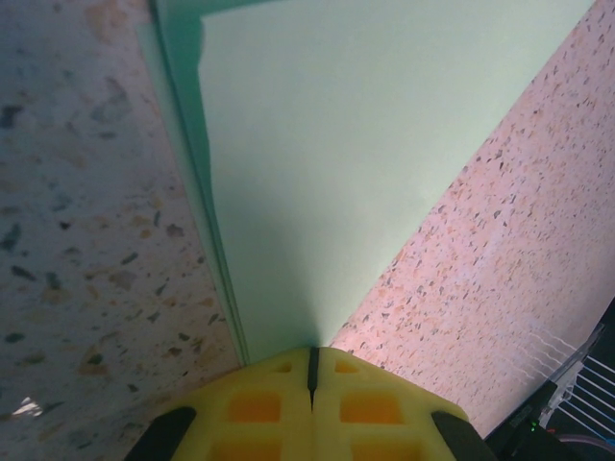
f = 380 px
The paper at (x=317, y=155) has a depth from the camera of 6.7 centimetres.
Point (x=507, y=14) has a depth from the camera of 8.4 centimetres.
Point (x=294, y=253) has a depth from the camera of 7.4 centimetres.
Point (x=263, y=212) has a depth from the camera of 6.5 centimetres.
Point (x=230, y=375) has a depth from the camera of 7.5 centimetres.
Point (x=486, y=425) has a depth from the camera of 31.3 centimetres.
